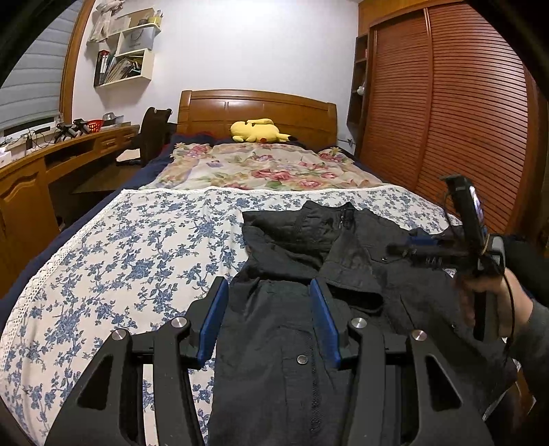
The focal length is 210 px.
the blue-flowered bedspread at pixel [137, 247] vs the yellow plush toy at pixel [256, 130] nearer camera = The blue-flowered bedspread.
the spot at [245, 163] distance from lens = 114.5 centimetres.
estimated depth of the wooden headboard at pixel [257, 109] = 158.3 centimetres.
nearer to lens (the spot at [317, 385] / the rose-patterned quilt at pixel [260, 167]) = The spot at [317, 385].
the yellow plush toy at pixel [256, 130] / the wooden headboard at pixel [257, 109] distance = 27.1 centimetres.
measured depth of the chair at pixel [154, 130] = 103.7 centimetres.
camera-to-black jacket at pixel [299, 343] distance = 24.3 centimetres.
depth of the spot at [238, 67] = 144.2 centimetres.
